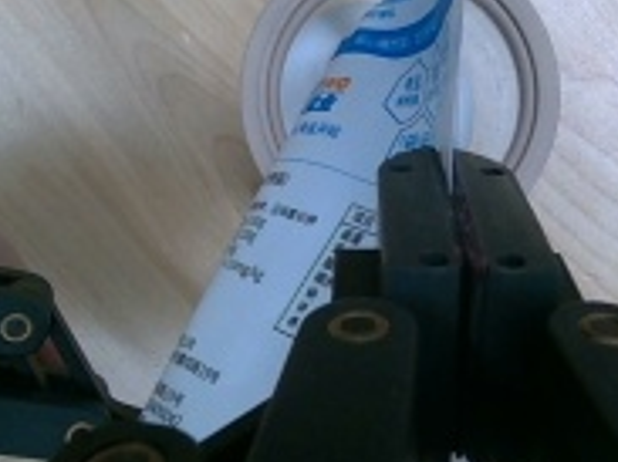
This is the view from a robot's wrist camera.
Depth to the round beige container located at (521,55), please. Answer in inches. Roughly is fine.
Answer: 7 in
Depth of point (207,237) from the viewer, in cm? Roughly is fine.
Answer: 27 cm
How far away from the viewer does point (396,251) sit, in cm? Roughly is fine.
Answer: 8 cm
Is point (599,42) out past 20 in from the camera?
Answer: no
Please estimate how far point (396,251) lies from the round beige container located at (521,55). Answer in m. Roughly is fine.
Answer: 0.11 m
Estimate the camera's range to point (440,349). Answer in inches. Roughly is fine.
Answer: 3 in
